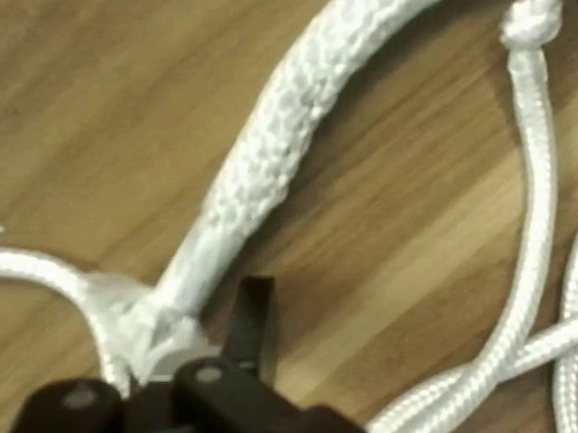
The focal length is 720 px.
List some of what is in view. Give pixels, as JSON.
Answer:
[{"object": "thick braided rope", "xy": [316, 77]}, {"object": "ropes", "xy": [355, 25]}]

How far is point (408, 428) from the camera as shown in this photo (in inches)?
6.46

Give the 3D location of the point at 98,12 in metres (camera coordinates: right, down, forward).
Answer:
(-0.040, -0.043, 0.153)

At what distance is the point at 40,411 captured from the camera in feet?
0.35

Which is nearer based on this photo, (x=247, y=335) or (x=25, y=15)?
(x=247, y=335)

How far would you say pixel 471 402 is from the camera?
0.521ft

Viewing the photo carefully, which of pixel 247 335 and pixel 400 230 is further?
pixel 400 230

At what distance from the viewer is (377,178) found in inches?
6.27

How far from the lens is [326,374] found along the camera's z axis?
16.8cm

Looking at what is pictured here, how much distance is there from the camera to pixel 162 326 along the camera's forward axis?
15.2cm

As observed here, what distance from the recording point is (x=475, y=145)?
158mm

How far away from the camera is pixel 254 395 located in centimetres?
11.1

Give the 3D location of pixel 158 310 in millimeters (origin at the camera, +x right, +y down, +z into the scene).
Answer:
(-27, 20, 153)

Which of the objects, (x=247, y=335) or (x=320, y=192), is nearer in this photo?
(x=247, y=335)

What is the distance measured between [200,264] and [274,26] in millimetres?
53

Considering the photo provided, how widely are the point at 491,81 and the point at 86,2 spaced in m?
0.09

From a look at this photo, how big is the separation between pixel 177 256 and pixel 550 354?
8.5 centimetres

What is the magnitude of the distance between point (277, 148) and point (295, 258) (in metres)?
0.03
